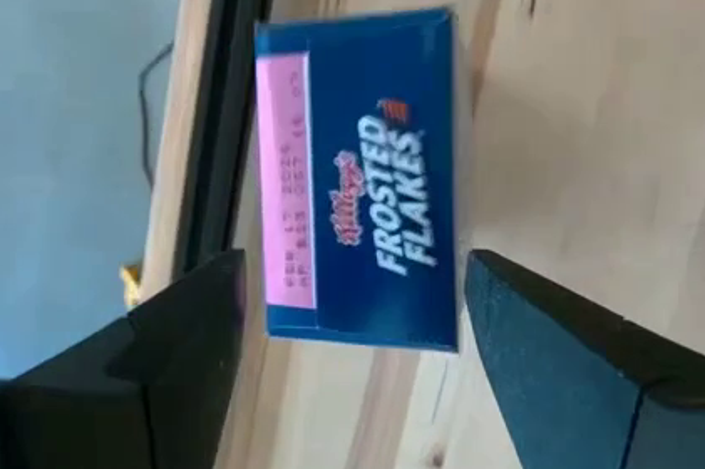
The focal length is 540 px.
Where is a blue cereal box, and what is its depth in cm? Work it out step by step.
Position in the image: (357, 87)
Endpoints: (357, 17), (357, 342)
Size in pixels = 342 - 17 = 325 px
True size ≈ 6.6 cm
Distance from the camera = focal length × true size / size in pixels = 540 × 6.6 / 325 = 11.0 cm
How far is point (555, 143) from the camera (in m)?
0.21
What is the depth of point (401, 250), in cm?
10.9
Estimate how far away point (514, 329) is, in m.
0.09
